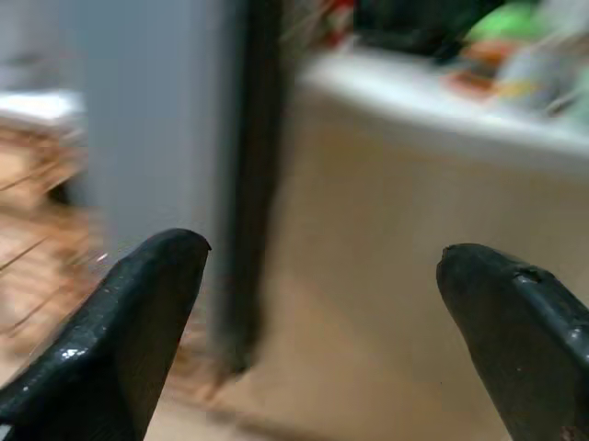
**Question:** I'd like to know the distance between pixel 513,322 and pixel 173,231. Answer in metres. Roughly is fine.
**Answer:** about 0.08 metres

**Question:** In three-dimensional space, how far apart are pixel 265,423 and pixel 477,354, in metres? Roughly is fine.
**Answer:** about 0.86 metres

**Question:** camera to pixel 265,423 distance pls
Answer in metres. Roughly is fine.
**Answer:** about 0.82 metres

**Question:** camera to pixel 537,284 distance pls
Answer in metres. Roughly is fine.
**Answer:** about 0.07 metres

